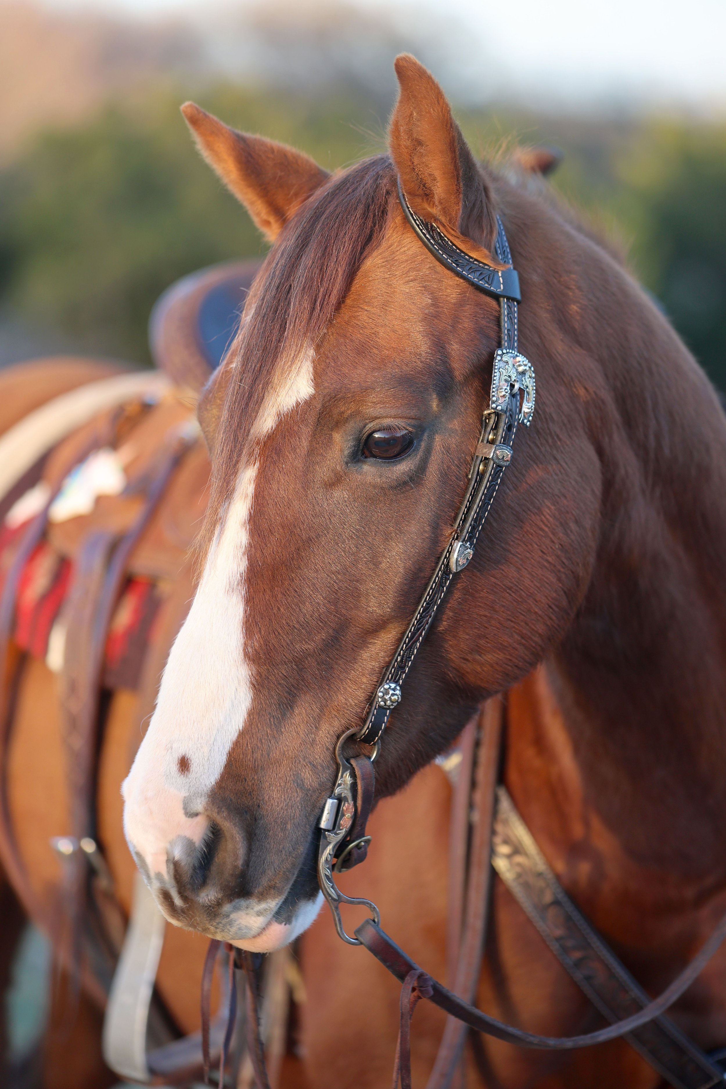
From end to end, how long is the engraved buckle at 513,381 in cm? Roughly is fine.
6

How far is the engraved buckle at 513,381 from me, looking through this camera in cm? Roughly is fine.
102

